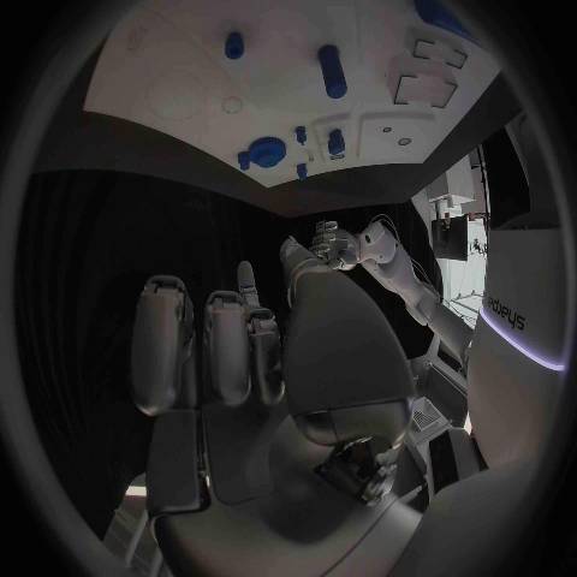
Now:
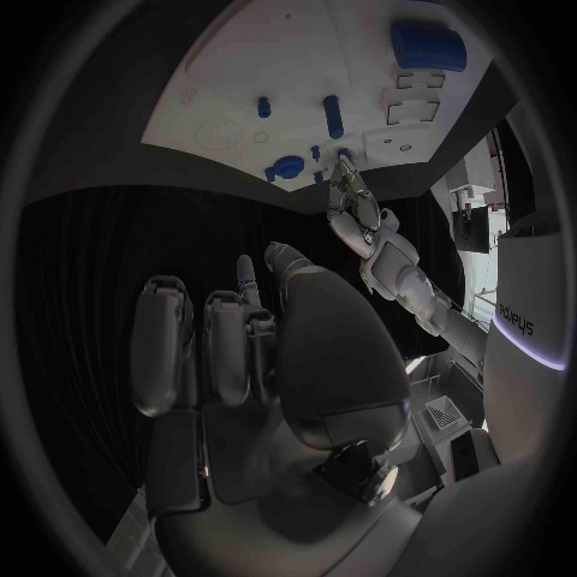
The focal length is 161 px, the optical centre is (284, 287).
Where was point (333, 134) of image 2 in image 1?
[332, 89]
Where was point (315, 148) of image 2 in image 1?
[301, 129]
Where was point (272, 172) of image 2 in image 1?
[246, 158]
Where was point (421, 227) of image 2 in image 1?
[401, 235]
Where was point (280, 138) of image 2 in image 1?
[257, 109]
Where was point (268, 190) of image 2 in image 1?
[241, 183]
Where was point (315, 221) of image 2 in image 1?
[293, 224]
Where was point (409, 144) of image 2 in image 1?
[409, 138]
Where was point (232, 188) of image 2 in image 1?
[199, 177]
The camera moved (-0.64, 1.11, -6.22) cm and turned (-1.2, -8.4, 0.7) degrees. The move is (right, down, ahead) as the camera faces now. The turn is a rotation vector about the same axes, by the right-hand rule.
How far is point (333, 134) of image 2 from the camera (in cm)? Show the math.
Match in image 1: (332, 89)
Lens distortion: too large to triangulate
Depth ≈ 13.2 cm
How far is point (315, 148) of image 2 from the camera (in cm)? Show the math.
Match in image 1: (301, 129)
Lens distortion: too large to triangulate
Depth ≈ 23.8 cm
